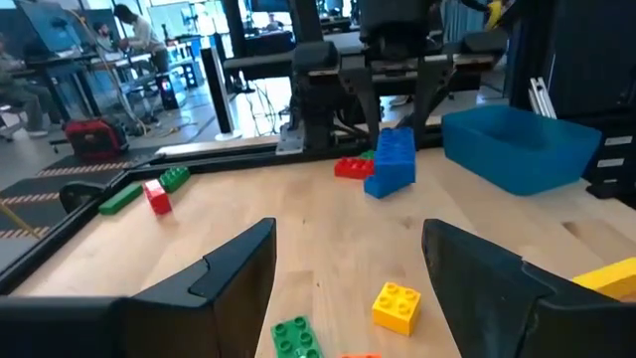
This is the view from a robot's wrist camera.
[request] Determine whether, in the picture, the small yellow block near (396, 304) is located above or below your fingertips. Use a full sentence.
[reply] In the picture, the small yellow block near (396, 304) is below the fingertips.
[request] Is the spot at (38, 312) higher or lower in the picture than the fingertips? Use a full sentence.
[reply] In the picture, the spot at (38, 312) appears lower than the fingertips.
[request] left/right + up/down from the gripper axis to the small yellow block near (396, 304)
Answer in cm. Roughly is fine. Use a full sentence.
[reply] The alignment correction needed for the small yellow block near (396, 304) in the gripper's frame is 5 cm right and 13 cm down.
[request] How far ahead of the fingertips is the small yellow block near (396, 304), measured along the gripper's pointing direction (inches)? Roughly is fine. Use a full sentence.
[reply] Counting only the direction the gripper points, the small yellow block near (396, 304) is ahead of the jaw tips by 5 in.
